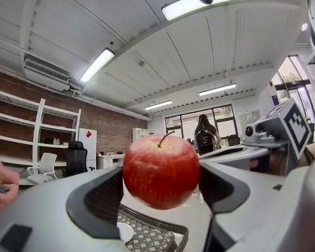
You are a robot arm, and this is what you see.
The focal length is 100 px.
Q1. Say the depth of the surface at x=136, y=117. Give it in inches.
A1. 179.6in

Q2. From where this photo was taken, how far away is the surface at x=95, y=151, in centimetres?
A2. 223.4cm

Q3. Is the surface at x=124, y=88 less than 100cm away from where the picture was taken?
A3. no

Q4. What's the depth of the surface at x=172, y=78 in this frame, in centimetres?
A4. 232.6cm

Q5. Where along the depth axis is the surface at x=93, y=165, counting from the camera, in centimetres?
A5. 212.9cm

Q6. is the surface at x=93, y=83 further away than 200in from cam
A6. no

